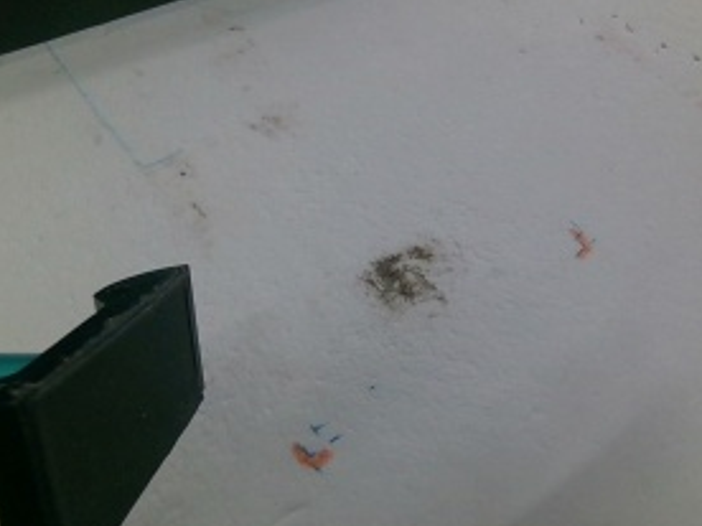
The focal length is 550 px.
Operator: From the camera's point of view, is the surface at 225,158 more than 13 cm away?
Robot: yes
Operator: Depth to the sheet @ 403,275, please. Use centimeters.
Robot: 15.6 cm
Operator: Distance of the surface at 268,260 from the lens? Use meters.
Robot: 0.159 m
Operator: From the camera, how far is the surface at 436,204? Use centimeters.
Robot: 17.0 cm
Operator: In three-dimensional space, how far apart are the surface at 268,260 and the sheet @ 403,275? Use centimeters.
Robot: 3.8 cm
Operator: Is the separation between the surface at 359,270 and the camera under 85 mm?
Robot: no
